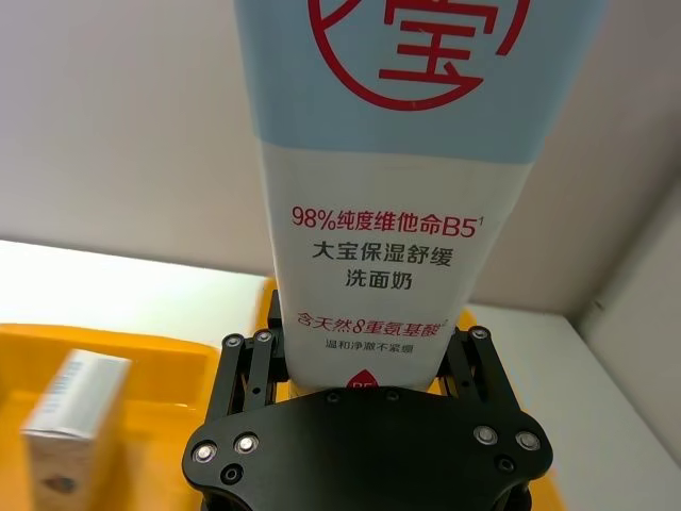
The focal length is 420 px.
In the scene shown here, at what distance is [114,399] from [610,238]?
20.86 inches

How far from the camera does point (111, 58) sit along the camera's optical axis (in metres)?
0.361

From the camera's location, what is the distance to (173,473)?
312 mm

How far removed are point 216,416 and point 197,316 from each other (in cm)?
35.0

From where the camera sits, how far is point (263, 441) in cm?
10.7

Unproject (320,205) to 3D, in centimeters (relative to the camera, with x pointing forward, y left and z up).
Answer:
(8.6, 0.4, 1.0)

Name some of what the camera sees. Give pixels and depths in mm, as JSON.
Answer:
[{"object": "logo tube", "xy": [394, 267], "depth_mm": 97}]

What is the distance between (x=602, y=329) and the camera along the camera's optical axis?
56.8cm

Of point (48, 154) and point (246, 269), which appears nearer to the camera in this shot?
point (48, 154)

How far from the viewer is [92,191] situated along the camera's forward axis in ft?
1.443

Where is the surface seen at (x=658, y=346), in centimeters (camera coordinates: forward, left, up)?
(49.8, -38.0, -11.1)

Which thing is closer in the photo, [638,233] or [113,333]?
[113,333]

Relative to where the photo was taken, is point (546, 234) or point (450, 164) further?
point (546, 234)

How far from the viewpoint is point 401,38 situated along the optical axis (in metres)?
0.066

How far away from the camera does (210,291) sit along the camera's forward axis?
0.481m

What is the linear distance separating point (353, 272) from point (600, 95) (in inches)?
16.42

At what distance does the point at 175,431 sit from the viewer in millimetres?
338
